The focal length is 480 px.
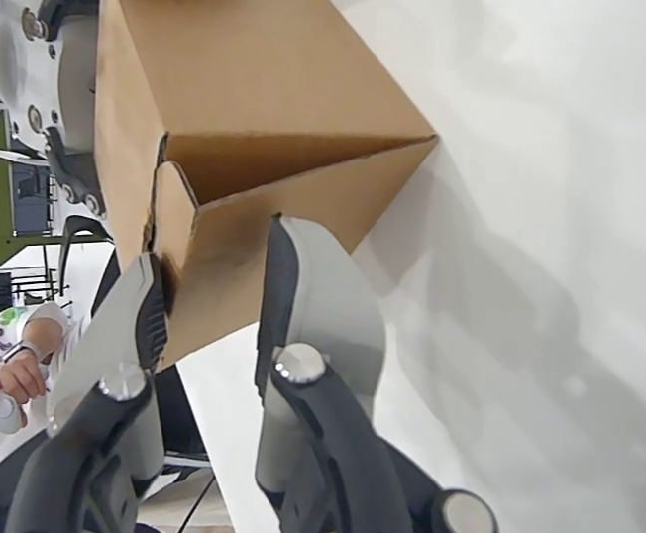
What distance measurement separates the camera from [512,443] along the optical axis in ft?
0.449

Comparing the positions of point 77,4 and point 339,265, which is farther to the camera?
point 77,4

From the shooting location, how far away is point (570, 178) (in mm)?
115

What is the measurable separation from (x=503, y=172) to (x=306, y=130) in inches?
2.05

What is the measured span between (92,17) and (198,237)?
11.5 cm

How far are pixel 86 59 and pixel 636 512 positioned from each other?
0.215 metres

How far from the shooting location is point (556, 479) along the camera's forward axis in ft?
0.415

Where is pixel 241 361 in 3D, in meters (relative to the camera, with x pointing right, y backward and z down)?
(-0.054, -0.299, 0.060)

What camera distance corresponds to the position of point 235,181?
0.381 ft

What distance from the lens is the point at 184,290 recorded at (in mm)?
124

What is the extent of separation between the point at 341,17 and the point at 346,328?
12.9 centimetres

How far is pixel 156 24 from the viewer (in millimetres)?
124

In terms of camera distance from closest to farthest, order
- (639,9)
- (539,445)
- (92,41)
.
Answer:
(639,9) → (539,445) → (92,41)

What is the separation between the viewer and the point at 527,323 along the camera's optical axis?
129 millimetres

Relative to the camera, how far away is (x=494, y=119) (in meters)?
0.129

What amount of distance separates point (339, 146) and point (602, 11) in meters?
0.063

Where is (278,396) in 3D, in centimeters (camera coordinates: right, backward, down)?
(-0.8, -8.2, 2.3)

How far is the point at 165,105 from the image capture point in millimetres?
107

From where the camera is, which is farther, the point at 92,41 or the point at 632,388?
the point at 92,41

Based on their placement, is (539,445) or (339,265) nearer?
(339,265)

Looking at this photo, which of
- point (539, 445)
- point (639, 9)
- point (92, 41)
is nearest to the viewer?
point (639, 9)

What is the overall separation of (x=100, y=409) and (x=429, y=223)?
0.111m

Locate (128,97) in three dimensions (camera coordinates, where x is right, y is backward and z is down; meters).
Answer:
(-0.055, -0.124, -0.048)
